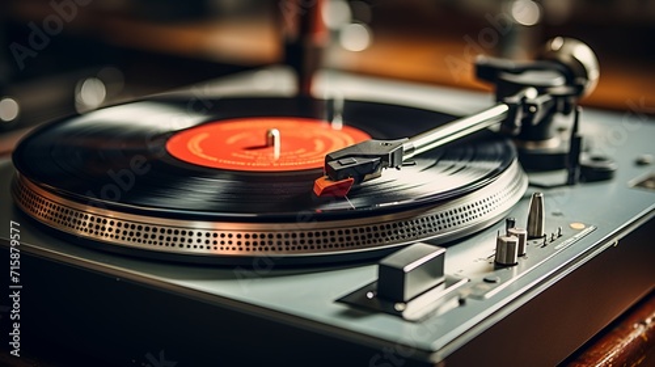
Question: How far off is the orange record label at pixel (263, 143) from whoever took this picture?
Answer: 0.967 m

Question: farther from camera: point (136, 147) or point (311, 37)?
Answer: point (311, 37)

Question: From where this photo was taken, how far away is point (47, 233)?
Answer: 0.865 m

